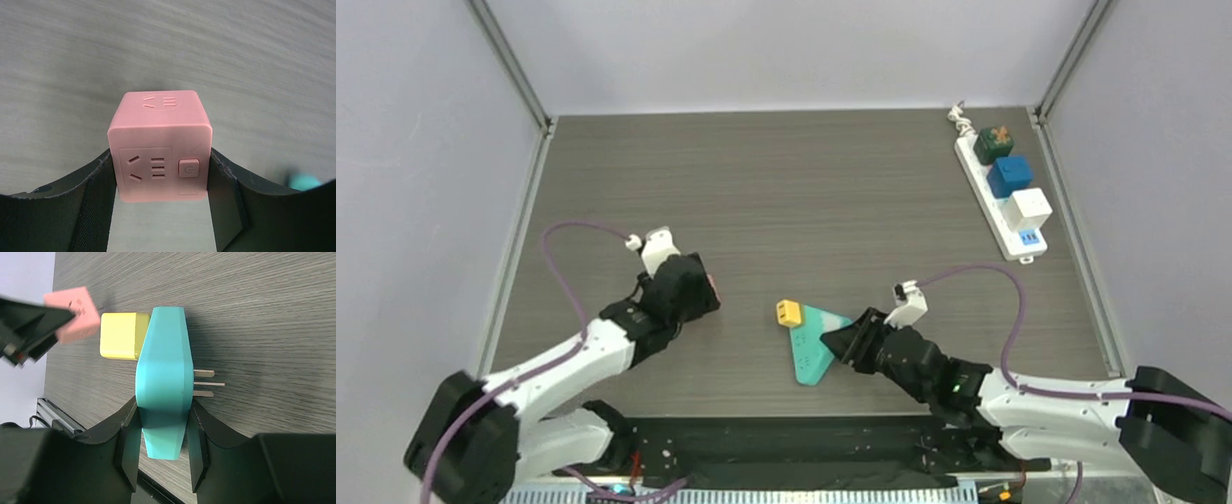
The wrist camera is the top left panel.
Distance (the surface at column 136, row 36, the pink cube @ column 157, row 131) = 12.2 cm.
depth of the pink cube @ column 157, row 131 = 11.0 cm.
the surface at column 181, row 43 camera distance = 20.4 cm.
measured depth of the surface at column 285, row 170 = 24.7 cm.
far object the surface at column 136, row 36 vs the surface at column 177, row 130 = The surface at column 136, row 36.
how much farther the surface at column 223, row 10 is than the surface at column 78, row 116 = 3.2 cm.
